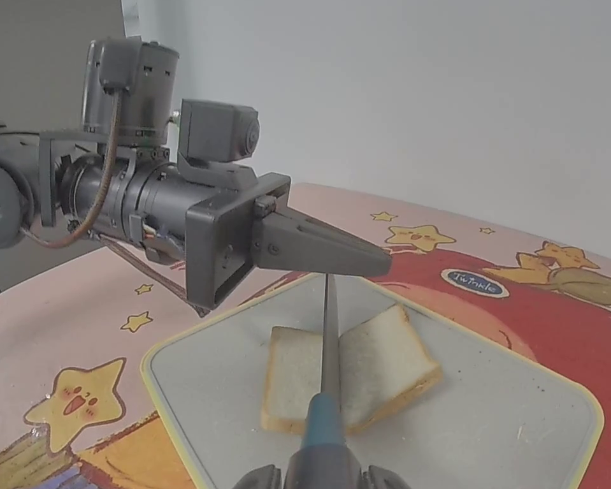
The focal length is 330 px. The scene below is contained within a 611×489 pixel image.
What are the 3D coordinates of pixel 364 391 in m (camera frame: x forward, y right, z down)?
(0.155, 0.030, 0.075)

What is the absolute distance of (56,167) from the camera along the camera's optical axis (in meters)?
0.173

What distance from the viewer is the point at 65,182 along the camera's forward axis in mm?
179

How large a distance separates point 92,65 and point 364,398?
23.0 cm

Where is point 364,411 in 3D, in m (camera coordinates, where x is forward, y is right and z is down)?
(0.147, 0.029, 0.082)

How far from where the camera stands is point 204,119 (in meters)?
0.158

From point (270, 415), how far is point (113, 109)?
0.602 ft

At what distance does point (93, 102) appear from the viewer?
0.539 feet

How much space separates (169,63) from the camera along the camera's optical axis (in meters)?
0.177

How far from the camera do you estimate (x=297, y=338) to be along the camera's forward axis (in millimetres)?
195

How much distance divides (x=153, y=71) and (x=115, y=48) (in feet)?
0.084

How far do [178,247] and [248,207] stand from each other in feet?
0.144

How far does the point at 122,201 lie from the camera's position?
17.0 cm

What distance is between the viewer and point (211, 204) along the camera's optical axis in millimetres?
143

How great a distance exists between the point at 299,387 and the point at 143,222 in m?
0.122

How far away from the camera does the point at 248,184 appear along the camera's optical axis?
0.585 ft

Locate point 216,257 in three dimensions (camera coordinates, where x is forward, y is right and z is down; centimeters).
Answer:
(14.2, -3.8, 0.5)
